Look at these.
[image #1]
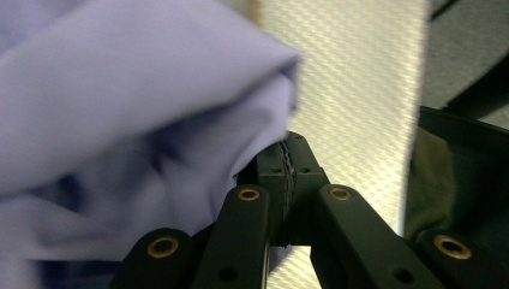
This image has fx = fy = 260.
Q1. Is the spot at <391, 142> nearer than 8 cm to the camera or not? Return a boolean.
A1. False

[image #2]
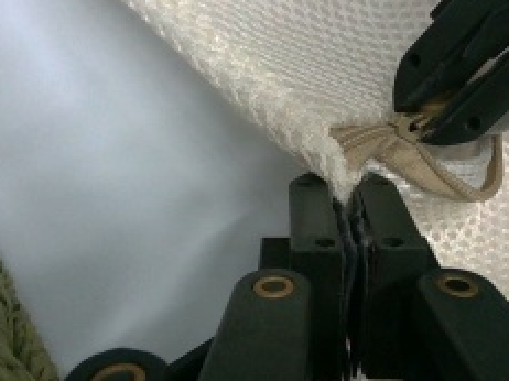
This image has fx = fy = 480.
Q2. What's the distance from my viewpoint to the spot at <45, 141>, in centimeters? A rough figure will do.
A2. 13 cm.

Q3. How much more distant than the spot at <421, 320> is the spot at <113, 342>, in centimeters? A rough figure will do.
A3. 5 cm.

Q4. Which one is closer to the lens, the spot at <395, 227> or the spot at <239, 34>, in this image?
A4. The spot at <395, 227>.

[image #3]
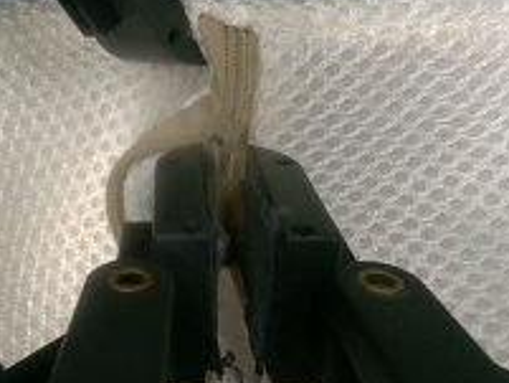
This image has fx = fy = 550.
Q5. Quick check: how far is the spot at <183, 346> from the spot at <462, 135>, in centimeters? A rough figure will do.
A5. 9 cm.

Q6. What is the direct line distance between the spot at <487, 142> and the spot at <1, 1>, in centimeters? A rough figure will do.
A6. 12 cm.

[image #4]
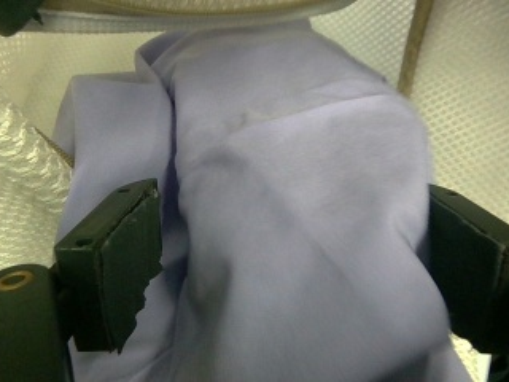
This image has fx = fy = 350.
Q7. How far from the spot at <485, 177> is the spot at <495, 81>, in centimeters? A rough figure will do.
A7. 7 cm.

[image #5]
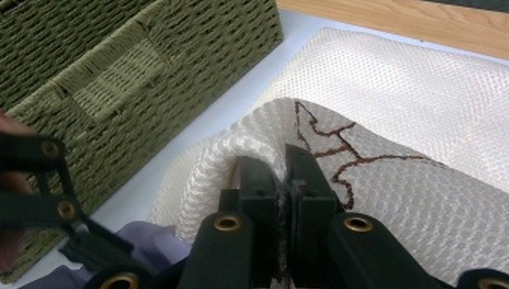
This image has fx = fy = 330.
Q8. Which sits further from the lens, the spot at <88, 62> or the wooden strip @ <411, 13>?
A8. The wooden strip @ <411, 13>.

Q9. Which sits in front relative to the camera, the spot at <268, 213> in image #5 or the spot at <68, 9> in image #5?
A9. The spot at <268, 213> in image #5.

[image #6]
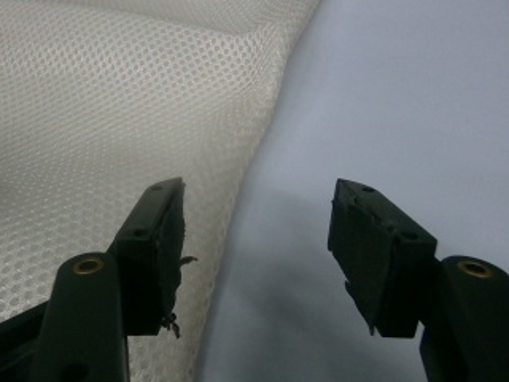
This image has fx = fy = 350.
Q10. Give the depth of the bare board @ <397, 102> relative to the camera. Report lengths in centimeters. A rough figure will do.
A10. 18 cm.

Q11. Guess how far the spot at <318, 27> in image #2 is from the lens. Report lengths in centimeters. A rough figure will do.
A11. 15 cm.

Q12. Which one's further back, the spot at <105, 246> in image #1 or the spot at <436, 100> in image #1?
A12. The spot at <436, 100> in image #1.

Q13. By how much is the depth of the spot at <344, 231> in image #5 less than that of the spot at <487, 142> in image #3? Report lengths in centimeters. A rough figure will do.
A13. 7 cm.

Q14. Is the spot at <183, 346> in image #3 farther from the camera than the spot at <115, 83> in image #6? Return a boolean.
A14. False

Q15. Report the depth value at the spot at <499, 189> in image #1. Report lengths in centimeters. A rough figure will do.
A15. 22 cm.

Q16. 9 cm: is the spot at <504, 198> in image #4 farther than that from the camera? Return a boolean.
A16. True

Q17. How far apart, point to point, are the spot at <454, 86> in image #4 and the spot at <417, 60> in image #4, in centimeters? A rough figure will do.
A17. 3 cm.

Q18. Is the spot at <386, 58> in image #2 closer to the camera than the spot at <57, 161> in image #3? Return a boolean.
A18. False

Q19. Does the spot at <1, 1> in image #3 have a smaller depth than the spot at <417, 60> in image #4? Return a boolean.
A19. True

